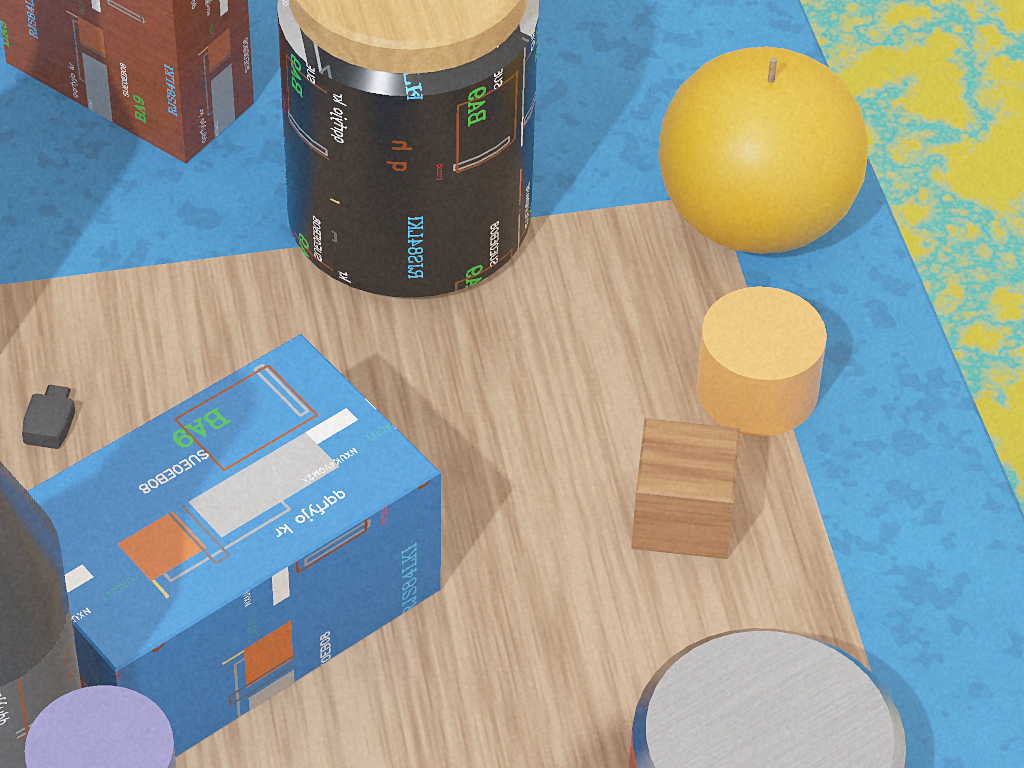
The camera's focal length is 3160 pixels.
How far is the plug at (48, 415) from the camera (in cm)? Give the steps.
Physical size: about 1.6 cm
Edge pixels: (26, 412), (72, 419)
Size in pixels = sqrt((72 - 26)^2 + (419 - 412)^2) = 47 px
Distance = focal length * physical size / size in pixels = 3160 * 1.6 / 47 = 107.6 cm
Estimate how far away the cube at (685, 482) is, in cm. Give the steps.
Physical size: about 4.4 cm
Edge pixels: (678, 553), (692, 423)
Size in pixels = sqrt((692 - 678)^2 + (553 - 423)^2) = 131 px
Distance = focal length * physical size / size in pixels = 3160 * 4.4 / 131 = 106.1 cm
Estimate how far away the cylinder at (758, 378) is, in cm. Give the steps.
Physical size: about 5.2 cm
Edge pixels: (753, 435), (768, 287)
Size in pixels = sqrt((768 - 753)^2 + (435 - 287)^2) = 149 px
Distance = focal length * physical size / size in pixels = 3160 * 5.2 / 149 = 110.3 cm
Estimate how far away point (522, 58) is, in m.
1.07
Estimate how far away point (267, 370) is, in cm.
103.0
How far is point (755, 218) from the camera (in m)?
1.11
